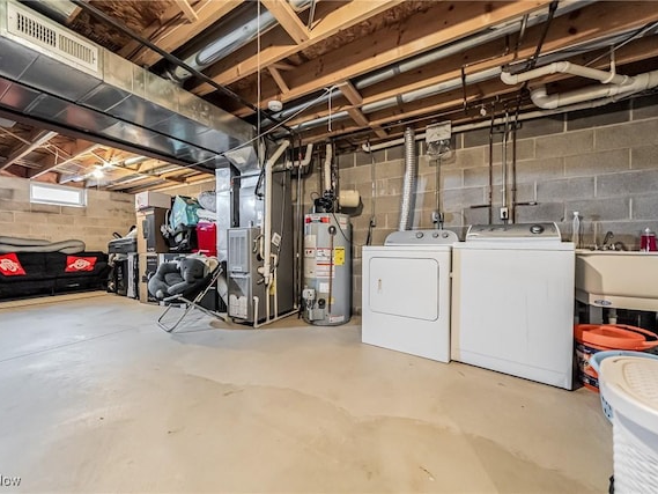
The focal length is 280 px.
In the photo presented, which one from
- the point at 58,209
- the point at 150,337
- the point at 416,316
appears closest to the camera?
the point at 416,316

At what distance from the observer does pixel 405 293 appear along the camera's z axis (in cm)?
245

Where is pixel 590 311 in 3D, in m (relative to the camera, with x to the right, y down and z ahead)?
(1.93, 0.48, 2.08)

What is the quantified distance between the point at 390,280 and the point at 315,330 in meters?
1.07

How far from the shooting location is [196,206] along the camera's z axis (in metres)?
4.74

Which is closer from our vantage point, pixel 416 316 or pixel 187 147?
pixel 416 316

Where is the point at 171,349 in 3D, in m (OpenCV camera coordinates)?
(-1.40, 0.91, 2.45)

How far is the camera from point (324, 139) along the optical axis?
3597 millimetres

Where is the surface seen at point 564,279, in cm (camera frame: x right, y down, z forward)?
(153, 21, 183)

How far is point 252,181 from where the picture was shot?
3536 mm

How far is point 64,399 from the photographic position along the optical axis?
1640mm

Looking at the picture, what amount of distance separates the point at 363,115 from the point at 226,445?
2.94m

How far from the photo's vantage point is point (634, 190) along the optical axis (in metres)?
2.35

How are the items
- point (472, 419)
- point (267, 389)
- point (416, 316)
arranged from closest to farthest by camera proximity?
point (472, 419) → point (267, 389) → point (416, 316)

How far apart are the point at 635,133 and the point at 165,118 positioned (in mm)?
3964

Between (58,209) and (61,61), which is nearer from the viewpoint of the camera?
(61,61)

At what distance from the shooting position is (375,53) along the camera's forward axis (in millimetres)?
2092

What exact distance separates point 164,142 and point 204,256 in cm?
160

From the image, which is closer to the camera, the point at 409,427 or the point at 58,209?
the point at 409,427

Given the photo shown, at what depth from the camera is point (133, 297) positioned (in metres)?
4.97

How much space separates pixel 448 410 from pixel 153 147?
12.0ft

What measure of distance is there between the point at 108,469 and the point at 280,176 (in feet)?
10.2

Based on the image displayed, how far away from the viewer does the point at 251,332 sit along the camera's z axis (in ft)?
9.78
